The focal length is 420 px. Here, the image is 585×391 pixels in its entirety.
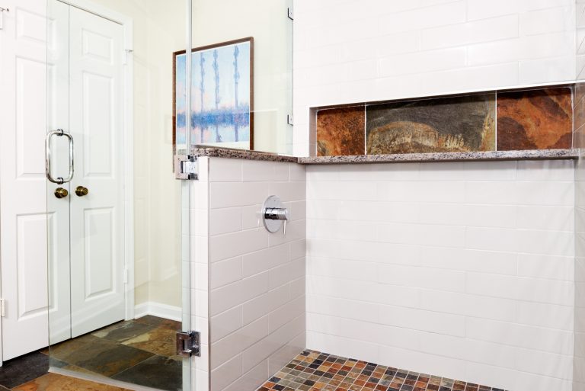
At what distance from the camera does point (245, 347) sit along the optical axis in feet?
5.52

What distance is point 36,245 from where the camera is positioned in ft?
7.15

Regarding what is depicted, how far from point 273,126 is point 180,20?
0.62 m

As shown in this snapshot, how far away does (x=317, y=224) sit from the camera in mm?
2094

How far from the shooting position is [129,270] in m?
1.61

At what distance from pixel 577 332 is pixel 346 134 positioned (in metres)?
1.21

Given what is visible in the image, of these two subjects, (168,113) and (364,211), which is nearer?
(168,113)

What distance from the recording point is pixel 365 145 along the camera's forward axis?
1989 millimetres

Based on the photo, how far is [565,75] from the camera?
157 centimetres

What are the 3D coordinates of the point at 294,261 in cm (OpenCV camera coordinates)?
(1, 32, 202)

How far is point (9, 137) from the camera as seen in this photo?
6.82ft

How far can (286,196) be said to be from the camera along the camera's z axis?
6.34 feet

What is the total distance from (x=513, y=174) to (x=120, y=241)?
5.13 feet

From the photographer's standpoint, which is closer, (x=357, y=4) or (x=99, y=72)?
(x=99, y=72)

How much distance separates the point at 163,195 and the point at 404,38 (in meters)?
1.22

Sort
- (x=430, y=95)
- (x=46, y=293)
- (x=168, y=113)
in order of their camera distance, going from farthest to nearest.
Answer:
(x=46, y=293), (x=430, y=95), (x=168, y=113)

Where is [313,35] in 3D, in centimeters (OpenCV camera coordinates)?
(10, -78, 206)

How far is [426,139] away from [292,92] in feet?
2.29

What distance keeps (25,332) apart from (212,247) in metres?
1.36

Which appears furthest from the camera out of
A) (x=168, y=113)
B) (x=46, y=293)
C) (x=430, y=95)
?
(x=46, y=293)

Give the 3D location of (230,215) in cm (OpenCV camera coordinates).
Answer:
(-23, 7, 158)

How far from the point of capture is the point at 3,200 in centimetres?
205

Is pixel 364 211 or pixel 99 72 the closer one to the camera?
pixel 99 72
